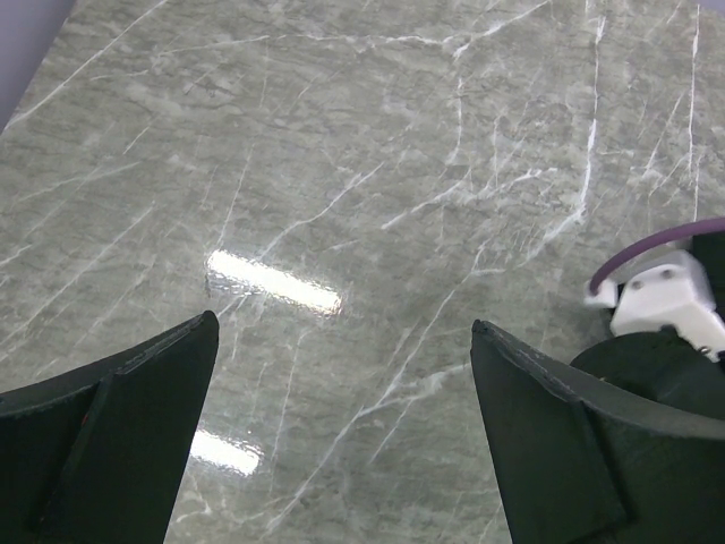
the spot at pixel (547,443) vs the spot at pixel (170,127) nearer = the spot at pixel (547,443)
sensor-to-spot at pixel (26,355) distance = 12.8 inches
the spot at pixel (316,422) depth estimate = 13.3 inches
